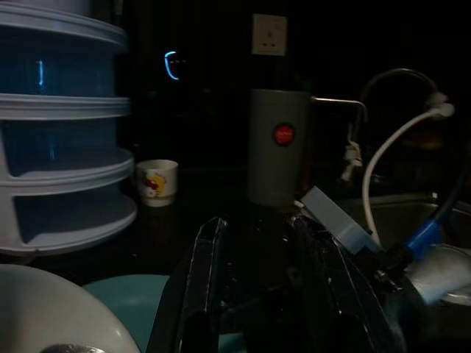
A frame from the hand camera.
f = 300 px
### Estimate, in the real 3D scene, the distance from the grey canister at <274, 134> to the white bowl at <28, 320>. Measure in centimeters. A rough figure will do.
48 cm

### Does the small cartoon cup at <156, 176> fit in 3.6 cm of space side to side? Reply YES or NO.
NO

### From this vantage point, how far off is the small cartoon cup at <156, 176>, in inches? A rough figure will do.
23 in

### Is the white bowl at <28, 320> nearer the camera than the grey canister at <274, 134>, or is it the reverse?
the white bowl

